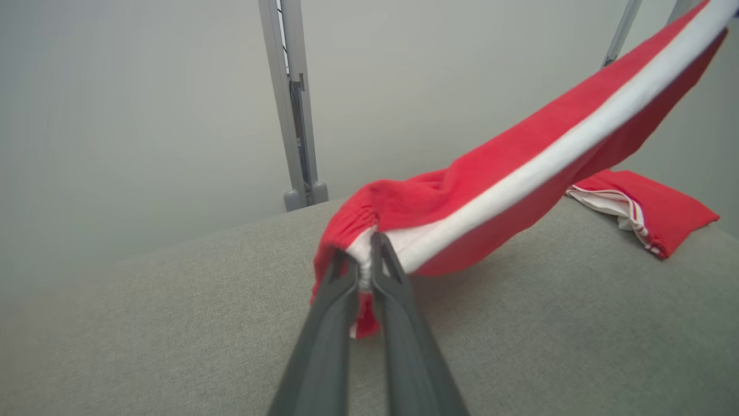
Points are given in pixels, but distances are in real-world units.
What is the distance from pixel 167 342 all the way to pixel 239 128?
0.443 meters

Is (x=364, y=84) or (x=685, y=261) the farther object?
(x=364, y=84)

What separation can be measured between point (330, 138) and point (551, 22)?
2.192ft

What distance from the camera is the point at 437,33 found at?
62.9cm

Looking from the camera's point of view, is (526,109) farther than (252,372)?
Yes

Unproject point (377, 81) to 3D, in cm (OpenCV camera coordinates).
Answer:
(1.9, -32.2, 64.2)

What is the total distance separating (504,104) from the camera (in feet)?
2.722

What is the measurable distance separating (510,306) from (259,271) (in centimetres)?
27.8

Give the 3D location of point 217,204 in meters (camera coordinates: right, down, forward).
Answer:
(-0.345, -0.039, 0.643)

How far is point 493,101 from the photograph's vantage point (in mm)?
807

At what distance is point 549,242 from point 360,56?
0.510 m

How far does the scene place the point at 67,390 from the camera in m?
0.224

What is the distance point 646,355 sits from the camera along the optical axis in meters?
0.257

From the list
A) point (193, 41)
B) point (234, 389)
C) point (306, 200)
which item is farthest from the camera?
point (306, 200)

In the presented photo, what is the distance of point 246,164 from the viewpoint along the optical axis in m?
0.620

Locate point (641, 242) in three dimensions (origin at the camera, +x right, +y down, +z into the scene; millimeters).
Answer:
(374, 28, 373)

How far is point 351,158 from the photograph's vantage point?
0.736 meters

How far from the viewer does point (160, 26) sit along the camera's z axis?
1.413ft

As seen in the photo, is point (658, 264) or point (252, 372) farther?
point (658, 264)

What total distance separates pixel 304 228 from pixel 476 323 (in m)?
0.250

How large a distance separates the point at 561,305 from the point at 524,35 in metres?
0.746

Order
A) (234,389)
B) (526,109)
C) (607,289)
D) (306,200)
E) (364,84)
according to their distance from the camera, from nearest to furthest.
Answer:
1. (234,389)
2. (607,289)
3. (364,84)
4. (306,200)
5. (526,109)

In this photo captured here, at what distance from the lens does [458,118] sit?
0.793m
